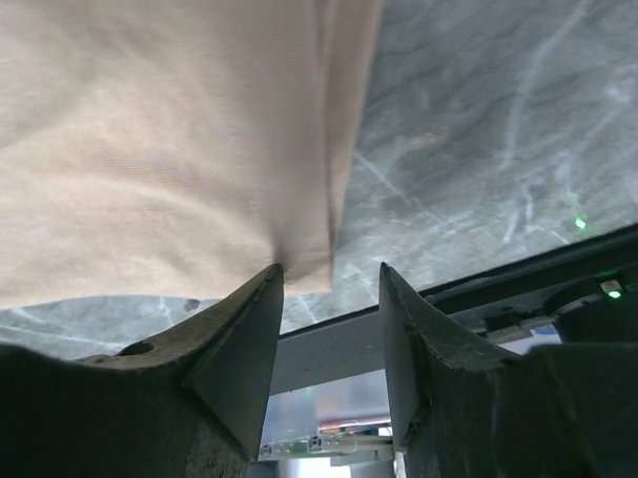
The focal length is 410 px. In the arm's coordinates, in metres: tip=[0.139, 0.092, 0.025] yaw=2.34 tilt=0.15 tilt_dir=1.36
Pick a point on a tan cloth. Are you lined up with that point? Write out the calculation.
Tan cloth: pixel (181, 109)
Where the gripper would land: (327, 236)
Gap right in the picture: about -0.034 m
Gap up in the picture: about 0.066 m
Picture right, in the arm's axes = (cos(yaw), sin(yaw)) = (cos(2.34), sin(2.34)) = (-0.696, 0.718)
Picture up, in the arm's axes = (-sin(yaw), cos(yaw)) = (-0.718, -0.696)
Move = gap right * picture right + gap up * picture up = -0.034 * (-0.696, 0.718) + 0.066 * (-0.718, -0.696) = (-0.024, -0.070) m
New position = tip + move = (0.139, 0.092) + (-0.024, -0.070) = (0.115, 0.022) m
Length of the move = sqrt((-0.024)^2 + (-0.070)^2) = 0.074 m
Lined up (within 0.02 m)? 0.074 >= 0.02, so no
